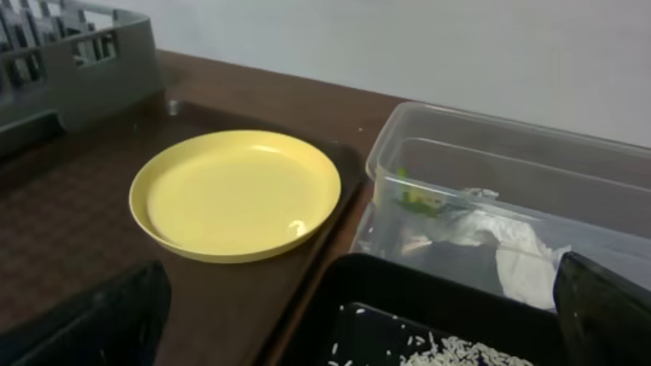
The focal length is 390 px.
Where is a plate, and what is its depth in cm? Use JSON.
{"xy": [234, 192], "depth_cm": 37.4}
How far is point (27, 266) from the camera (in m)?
0.286
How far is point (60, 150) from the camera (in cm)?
41.3
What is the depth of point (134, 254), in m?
0.305
